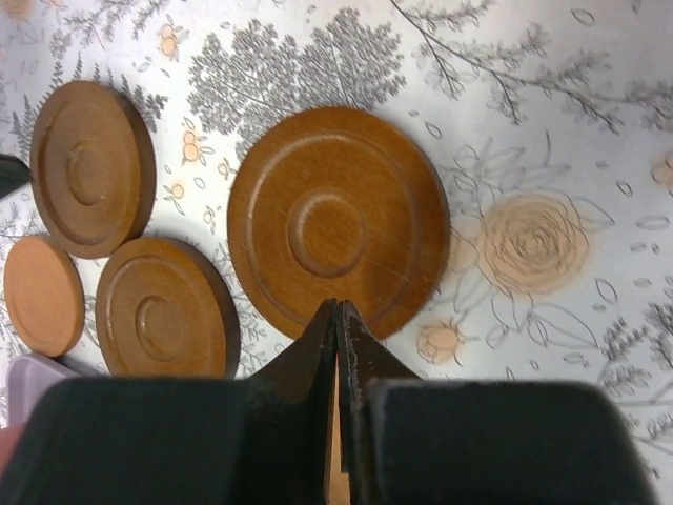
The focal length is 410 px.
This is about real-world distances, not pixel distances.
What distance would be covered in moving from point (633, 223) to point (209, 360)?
0.204 m

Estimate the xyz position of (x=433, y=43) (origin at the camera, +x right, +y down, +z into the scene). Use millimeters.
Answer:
(38, -86, 165)

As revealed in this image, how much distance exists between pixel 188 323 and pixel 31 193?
17.8cm

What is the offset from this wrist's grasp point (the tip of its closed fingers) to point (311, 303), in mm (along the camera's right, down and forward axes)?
(-13, 3, 45)

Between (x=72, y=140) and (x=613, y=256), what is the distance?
0.990 ft

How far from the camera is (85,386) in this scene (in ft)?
0.112

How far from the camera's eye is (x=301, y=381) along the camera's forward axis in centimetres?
7.5

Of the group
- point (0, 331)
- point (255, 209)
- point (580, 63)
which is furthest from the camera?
point (0, 331)

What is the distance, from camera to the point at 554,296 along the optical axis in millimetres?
156

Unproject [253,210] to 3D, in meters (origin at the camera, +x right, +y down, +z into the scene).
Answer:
(-0.042, -0.023, 0.200)

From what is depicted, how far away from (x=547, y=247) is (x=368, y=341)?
0.308 ft

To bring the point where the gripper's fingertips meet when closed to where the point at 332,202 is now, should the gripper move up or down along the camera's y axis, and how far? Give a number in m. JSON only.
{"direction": "up", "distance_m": 0.043}

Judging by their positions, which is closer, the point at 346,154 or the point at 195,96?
the point at 346,154

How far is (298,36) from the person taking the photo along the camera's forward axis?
190 mm

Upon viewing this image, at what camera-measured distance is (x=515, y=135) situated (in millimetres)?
156

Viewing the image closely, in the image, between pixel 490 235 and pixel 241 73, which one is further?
pixel 241 73

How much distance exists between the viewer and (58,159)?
0.268 meters

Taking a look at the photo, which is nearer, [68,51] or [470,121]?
[470,121]

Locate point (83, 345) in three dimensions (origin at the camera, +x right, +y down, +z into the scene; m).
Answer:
(-0.184, 0.063, 0.292)

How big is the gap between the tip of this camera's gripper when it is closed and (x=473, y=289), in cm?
5.9

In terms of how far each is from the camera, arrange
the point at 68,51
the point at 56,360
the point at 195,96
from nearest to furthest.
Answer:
the point at 195,96, the point at 68,51, the point at 56,360

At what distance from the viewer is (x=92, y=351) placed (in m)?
0.288

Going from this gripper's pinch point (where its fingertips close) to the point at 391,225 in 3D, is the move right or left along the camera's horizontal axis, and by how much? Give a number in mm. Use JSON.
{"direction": "right", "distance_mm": 22}

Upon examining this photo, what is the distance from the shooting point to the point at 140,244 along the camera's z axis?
0.237 metres

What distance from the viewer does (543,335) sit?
0.524 feet

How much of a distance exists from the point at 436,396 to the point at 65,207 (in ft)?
1.002
